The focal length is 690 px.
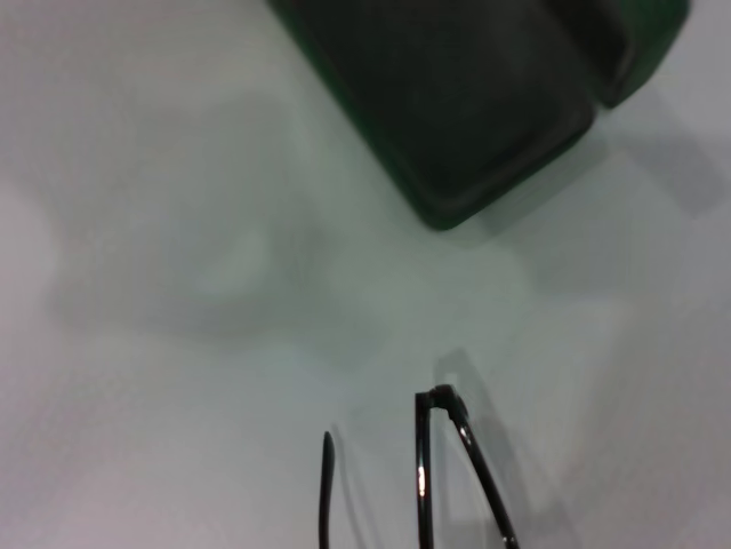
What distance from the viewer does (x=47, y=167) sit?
0.740 feet

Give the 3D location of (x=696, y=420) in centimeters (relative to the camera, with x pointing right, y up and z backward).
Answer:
(10.4, -4.7, -22.5)

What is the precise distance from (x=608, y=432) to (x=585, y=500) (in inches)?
0.88

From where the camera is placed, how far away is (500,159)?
0.760 feet

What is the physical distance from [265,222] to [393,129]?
53 mm

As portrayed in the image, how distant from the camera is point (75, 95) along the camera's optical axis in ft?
0.75

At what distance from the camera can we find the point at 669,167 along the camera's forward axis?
23.9cm

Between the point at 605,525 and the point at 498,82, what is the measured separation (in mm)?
148

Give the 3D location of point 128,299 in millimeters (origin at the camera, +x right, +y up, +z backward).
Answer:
(-78, -7, -223)

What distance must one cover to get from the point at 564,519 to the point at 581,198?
0.10 m

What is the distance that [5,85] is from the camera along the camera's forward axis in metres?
0.23

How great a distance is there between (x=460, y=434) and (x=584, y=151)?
0.344 feet

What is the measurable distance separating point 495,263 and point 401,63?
75mm

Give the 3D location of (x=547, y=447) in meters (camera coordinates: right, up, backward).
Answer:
(0.056, -0.055, -0.222)

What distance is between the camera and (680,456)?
0.733ft

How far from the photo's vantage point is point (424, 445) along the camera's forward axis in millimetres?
220

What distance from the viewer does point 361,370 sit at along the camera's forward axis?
0.22 meters

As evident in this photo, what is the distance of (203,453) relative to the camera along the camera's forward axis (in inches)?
8.53
